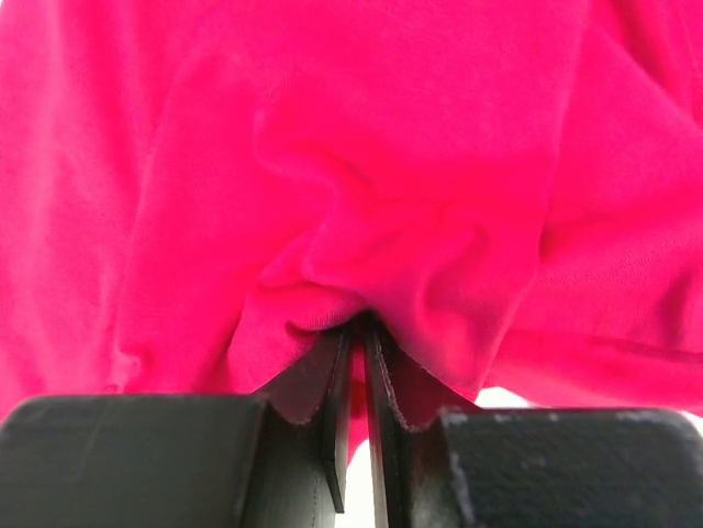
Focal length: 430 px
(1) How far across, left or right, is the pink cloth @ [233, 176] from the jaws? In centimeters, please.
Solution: 3.5 centimetres to the left.
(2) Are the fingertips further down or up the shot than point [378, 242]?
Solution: Down.
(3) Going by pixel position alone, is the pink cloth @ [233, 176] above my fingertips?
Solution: Yes.
